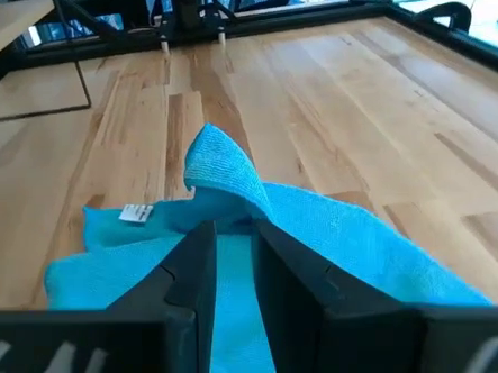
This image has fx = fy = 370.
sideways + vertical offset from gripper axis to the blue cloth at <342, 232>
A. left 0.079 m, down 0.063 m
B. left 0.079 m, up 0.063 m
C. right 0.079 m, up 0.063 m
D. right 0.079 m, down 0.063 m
D.
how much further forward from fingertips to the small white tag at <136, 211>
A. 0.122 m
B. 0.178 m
B.
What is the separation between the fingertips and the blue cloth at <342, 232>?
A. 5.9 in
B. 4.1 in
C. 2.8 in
A.
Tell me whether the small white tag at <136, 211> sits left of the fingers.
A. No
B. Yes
B.
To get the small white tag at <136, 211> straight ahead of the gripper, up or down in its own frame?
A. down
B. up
A.
